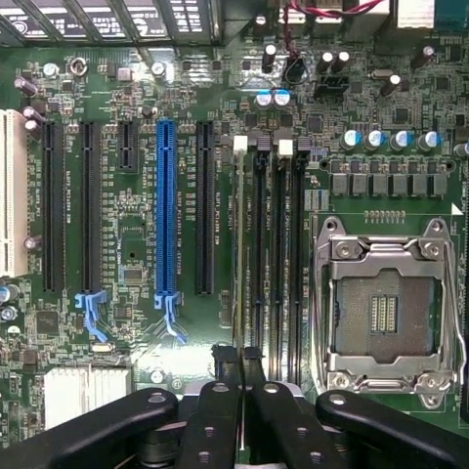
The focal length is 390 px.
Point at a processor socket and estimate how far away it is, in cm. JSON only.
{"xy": [386, 332], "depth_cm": 20.4}
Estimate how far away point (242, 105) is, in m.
0.205
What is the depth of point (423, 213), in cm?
20.4
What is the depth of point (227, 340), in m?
0.209
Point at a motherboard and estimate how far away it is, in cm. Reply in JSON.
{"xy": [238, 195], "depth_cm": 20.4}
